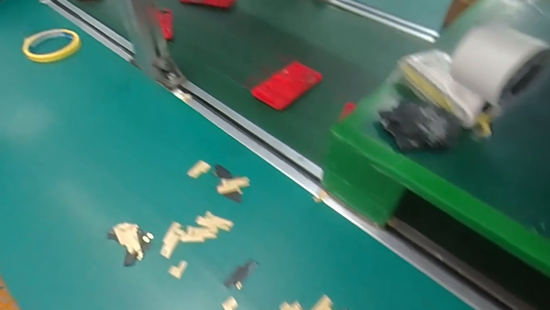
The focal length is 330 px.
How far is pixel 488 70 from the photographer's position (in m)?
0.292

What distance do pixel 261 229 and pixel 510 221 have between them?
0.247m

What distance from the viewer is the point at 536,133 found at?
13.87 inches

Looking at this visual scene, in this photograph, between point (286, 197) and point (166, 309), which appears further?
point (286, 197)

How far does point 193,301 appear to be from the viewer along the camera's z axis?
345mm

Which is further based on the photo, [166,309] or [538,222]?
[166,309]

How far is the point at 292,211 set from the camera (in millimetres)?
405

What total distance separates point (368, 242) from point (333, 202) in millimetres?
61

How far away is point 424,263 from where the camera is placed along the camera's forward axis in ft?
1.208

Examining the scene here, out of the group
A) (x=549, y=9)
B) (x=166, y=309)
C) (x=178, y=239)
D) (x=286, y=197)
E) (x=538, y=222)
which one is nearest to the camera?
(x=538, y=222)

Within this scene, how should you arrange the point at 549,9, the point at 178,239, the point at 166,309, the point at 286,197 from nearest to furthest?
the point at 166,309 < the point at 178,239 < the point at 286,197 < the point at 549,9

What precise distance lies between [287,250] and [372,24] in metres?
0.564

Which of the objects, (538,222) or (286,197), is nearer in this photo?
(538,222)

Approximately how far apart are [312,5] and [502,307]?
27.50 inches

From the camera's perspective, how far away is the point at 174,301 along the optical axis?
1.122 ft

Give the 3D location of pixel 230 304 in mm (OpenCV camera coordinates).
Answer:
(-45, 150, 331)

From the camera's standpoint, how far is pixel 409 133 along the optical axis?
324 millimetres

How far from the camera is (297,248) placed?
39.1 cm

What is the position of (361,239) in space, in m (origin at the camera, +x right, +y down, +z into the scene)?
(0.103, 0.100, 0.391)

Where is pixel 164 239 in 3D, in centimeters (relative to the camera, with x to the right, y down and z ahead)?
(-12.7, 9.6, 37.6)

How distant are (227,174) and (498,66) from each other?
314mm

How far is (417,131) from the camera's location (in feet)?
1.061

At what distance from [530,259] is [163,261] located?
1.136 feet
